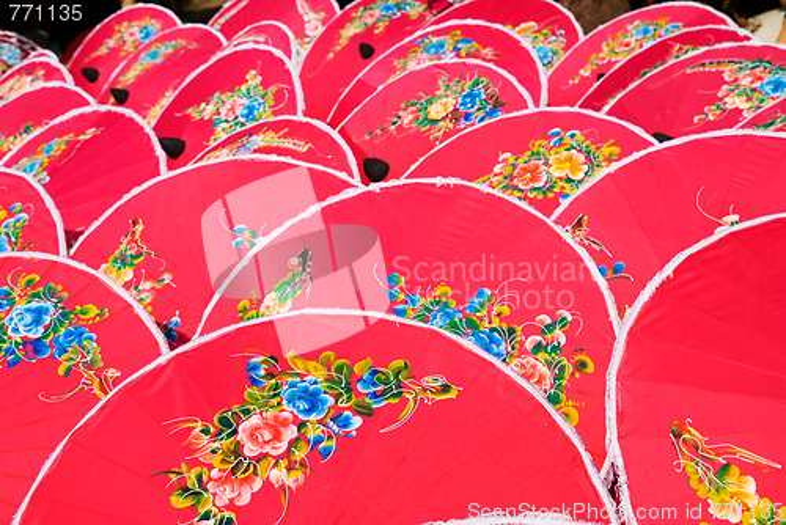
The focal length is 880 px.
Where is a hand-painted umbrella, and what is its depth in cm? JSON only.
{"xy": [445, 282], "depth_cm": 170.1}
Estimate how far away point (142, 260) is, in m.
1.994
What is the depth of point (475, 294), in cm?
167.5
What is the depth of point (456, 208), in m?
1.746
